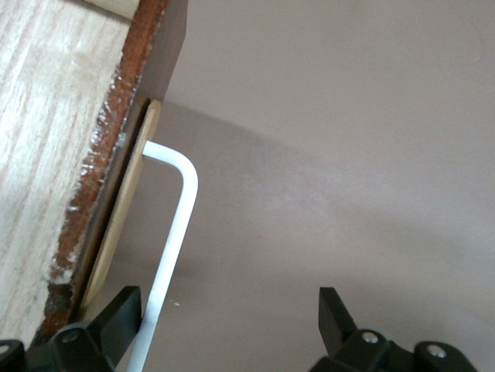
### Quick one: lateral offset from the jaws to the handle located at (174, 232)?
Left: 2.5 cm.

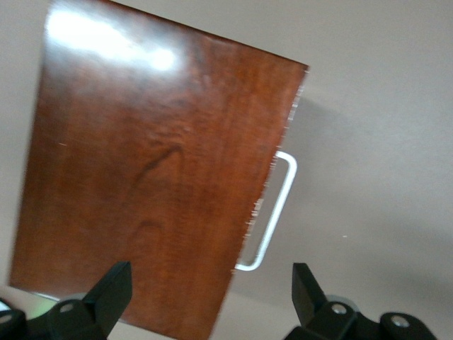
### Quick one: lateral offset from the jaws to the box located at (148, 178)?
Left: 7.5 cm.

